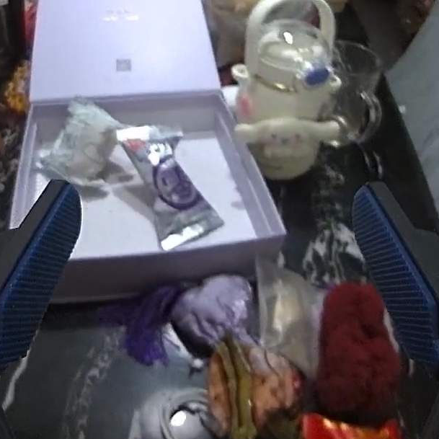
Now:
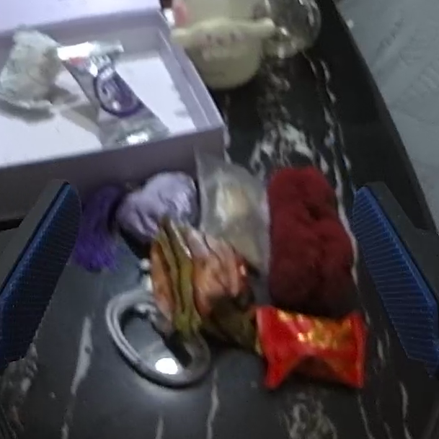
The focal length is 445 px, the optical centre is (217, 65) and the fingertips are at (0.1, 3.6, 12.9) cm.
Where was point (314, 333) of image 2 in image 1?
out of view
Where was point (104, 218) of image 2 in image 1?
[159, 315]
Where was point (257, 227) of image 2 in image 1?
[309, 334]
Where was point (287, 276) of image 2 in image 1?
[338, 391]
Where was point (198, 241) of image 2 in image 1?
[259, 358]
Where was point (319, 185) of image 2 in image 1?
[375, 303]
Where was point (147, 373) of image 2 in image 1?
out of view
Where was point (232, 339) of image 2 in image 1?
out of view
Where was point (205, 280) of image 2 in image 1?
[263, 395]
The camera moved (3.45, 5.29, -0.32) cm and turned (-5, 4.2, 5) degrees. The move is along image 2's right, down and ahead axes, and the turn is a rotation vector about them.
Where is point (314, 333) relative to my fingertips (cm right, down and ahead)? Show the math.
Same point in image 1: out of view, so can't triangulate
Depth by eye: about 22.6 cm
Right of the camera: about 5.8 cm
Down from the camera: about 16.0 cm
From the fingertips = (right, down, depth) - fingertips = (5.8, 16.0, 22.6) - (0.1, 3.6, 12.9) = (5.7, 12.4, 9.7) cm
If I closed now, would that point be between the fingertips? no
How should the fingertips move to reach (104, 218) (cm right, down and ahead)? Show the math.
Same point in image 1: (159, 315)
Lens distortion: too large to triangulate
Depth by eye: about 31.5 cm
Right of the camera: about -8.5 cm
Down from the camera: about 11.6 cm
From the fingertips = (right, down, depth) - fingertips = (-8.5, 11.6, 31.5) - (0.1, 3.6, 12.9) = (-8.6, 8.0, 18.6) cm
If I closed now, would that point be between the fingertips? no
